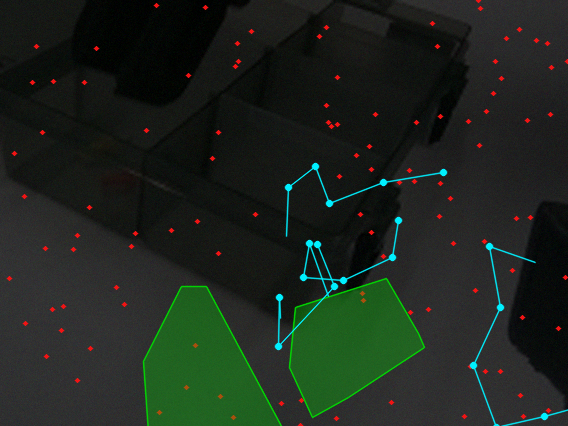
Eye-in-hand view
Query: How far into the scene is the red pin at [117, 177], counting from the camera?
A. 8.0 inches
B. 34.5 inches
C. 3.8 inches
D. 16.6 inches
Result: A.
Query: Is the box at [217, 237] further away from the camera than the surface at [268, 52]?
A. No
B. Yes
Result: A.
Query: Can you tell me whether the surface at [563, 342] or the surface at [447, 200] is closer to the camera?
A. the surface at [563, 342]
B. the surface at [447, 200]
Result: A.
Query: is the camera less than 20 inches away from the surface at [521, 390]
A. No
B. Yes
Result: B.
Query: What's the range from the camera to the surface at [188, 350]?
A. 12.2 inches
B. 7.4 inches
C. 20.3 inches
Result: B.
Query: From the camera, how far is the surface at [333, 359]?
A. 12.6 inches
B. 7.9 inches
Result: B.
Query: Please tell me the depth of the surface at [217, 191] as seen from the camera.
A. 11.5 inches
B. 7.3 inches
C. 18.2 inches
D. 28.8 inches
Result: B.
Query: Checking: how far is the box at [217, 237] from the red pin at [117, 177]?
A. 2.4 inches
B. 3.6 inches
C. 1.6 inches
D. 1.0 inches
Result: C.
